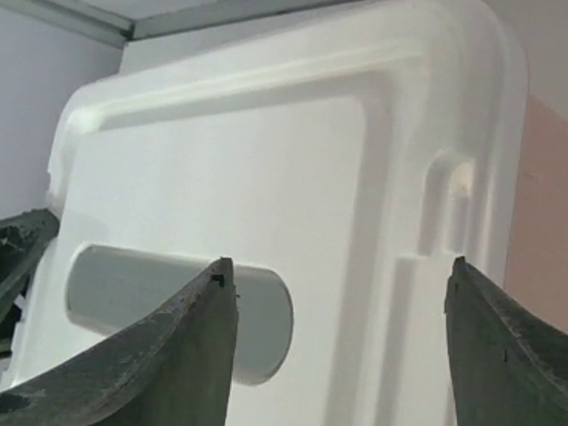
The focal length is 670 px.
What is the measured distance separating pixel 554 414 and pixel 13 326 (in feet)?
1.188

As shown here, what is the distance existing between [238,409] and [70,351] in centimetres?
12.9

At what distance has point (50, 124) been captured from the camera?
29.46 inches

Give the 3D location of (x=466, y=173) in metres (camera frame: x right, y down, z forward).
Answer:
(0.046, -0.010, 0.165)

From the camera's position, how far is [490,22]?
168 millimetres

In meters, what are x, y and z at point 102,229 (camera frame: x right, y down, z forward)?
(-0.082, 0.007, 0.315)

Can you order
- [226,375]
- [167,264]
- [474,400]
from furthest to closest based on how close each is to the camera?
[167,264], [226,375], [474,400]

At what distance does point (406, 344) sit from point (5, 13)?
667mm

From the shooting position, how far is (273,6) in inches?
20.96

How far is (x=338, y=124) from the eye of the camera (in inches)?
7.94

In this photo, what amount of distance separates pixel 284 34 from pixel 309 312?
0.095m

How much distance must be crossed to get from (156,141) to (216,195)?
0.188ft

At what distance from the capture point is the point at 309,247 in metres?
0.203

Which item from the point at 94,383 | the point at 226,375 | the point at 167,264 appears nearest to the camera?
the point at 94,383

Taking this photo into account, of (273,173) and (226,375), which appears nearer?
(226,375)

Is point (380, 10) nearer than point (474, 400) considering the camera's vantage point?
No

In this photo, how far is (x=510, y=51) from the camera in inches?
6.52

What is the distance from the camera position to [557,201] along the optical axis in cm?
22.3

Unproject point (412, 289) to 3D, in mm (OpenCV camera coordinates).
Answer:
(34, 20, 171)

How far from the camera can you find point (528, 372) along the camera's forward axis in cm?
8.3

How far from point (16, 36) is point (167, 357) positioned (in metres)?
0.706

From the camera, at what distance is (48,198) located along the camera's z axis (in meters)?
0.372
